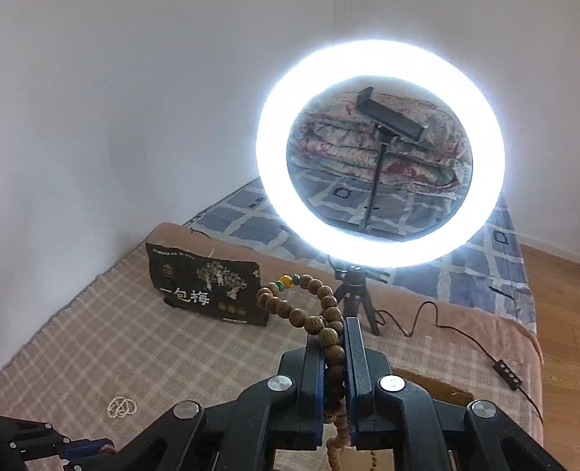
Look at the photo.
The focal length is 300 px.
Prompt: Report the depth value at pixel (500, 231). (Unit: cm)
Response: 87.2 centimetres

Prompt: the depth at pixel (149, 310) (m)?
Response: 0.560 metres

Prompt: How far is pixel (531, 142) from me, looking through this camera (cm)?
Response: 110.0 centimetres

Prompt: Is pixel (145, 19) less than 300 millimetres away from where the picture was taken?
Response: no

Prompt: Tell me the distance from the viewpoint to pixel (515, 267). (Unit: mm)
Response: 695 millimetres

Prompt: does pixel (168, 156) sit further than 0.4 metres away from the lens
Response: yes

